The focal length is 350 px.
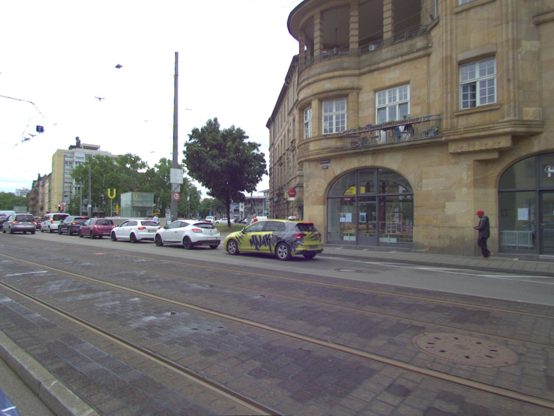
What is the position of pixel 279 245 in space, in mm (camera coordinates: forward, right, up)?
(12297, 82, -1279)

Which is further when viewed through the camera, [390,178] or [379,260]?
[390,178]

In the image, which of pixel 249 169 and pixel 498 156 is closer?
pixel 498 156

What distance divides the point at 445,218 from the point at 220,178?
72.3 feet

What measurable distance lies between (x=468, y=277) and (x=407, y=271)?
4.96 feet

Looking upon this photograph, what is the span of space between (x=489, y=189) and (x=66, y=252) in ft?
55.3

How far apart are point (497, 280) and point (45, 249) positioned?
1670 centimetres

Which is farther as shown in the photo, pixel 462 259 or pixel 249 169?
pixel 249 169

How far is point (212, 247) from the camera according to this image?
56.9 ft

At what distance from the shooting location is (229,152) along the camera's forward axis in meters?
33.3

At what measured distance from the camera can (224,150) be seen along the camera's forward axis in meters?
36.1

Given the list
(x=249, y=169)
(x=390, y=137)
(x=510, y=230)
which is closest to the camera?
(x=510, y=230)

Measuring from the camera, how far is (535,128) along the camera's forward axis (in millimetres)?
12807

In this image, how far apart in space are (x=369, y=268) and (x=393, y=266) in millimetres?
1067

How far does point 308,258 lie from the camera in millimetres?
13162

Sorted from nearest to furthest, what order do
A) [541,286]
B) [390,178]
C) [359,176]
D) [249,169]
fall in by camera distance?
1. [541,286]
2. [390,178]
3. [359,176]
4. [249,169]

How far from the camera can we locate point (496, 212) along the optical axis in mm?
13722

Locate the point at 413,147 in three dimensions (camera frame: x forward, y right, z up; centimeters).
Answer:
(1516, 579, 252)

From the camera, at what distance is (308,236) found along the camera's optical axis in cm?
1205

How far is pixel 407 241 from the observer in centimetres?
1791

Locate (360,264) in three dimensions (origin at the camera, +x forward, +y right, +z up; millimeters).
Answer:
(11657, 2748, -1806)

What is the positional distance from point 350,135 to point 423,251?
613 centimetres

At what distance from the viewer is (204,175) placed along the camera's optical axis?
1275 inches
